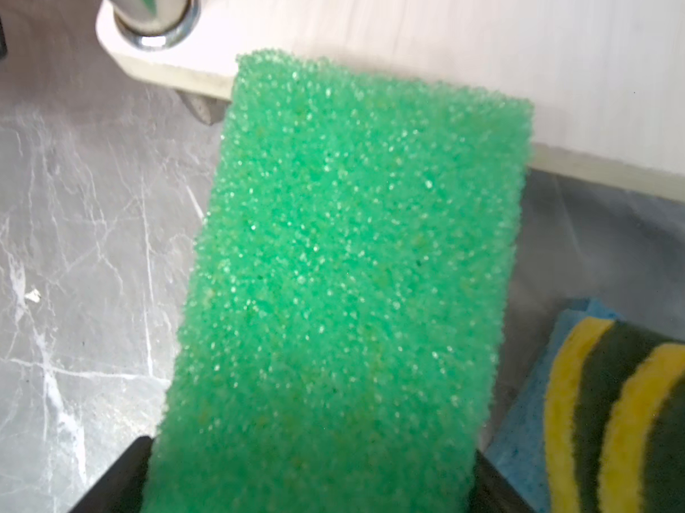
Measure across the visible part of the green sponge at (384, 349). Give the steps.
Physical size ≈ 6.6 cm
Endpoints: (184, 315), (494, 368)
Size in pixels = √((494 - 184)² + (368 - 315)²) = 314 px
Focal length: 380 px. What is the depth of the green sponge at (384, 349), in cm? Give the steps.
Distance from the camera = focal length · physical size / size in pixels = 380 · 6.6 / 314 = 8.0 cm
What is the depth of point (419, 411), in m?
0.078
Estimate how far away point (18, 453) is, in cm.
18.0
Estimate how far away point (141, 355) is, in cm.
18.3
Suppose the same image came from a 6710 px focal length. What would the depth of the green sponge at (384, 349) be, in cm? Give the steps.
Distance from the camera = focal length · physical size / size in pixels = 6710 · 6.6 / 314 = 141.0 cm
